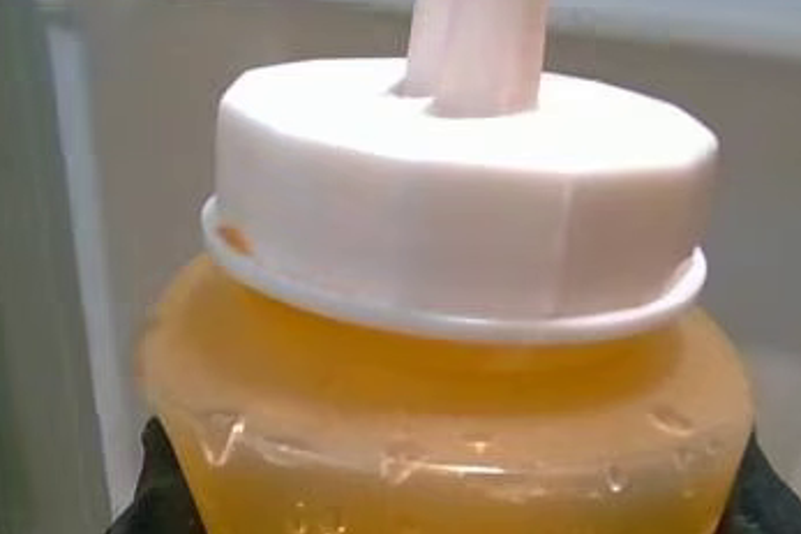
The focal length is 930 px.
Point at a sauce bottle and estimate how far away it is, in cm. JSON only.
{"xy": [444, 389], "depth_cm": 5.9}
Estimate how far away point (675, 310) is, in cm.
6.2
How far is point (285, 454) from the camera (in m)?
0.057
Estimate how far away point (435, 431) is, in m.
0.057
